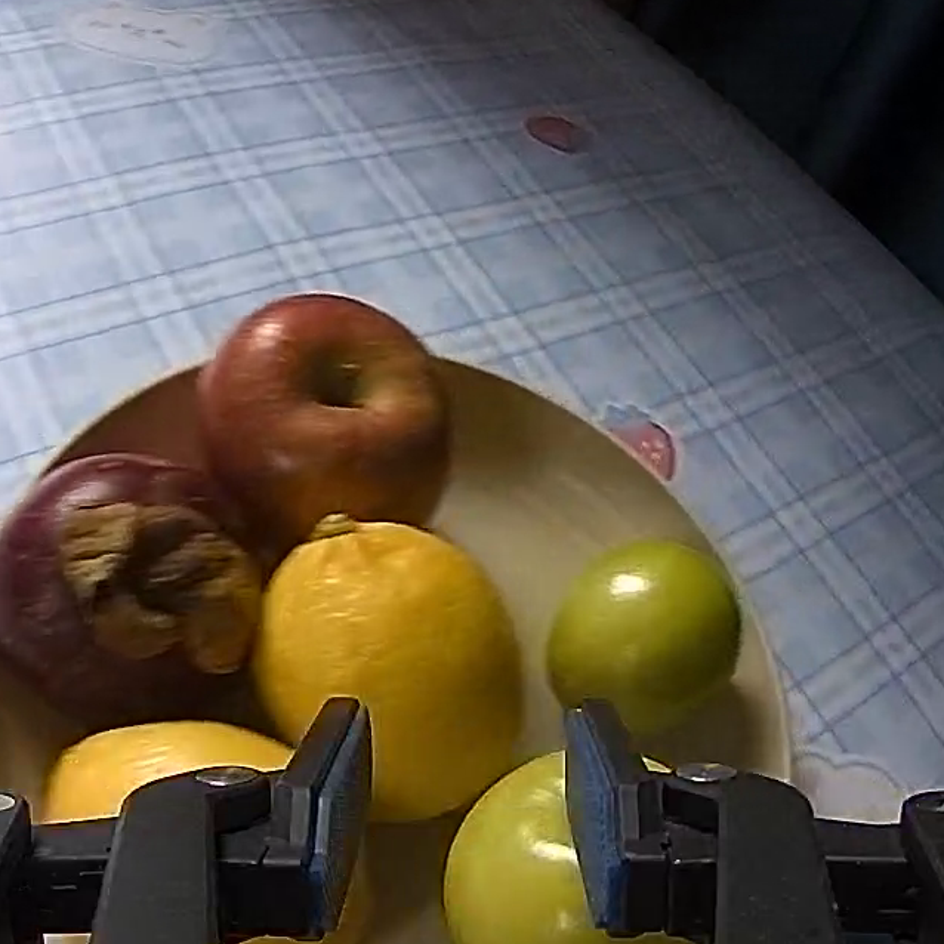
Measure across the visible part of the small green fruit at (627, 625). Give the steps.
Physical size ~ 4.5 cm
Edge pixels: (562, 597), (734, 672)
Apparent size = sqrt((734 - 562)**2 + (672 - 597)**2) = 188 px
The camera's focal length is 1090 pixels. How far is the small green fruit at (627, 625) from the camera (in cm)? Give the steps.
Depth = focal length * physical size / apparent size = 1090 * 4.5 / 188 = 26.1 cm
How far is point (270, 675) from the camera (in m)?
0.201
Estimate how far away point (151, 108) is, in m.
0.357
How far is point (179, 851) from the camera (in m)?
0.083
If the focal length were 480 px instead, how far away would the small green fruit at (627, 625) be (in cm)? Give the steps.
Depth = focal length * physical size / apparent size = 480 * 4.5 / 188 = 11.5 cm
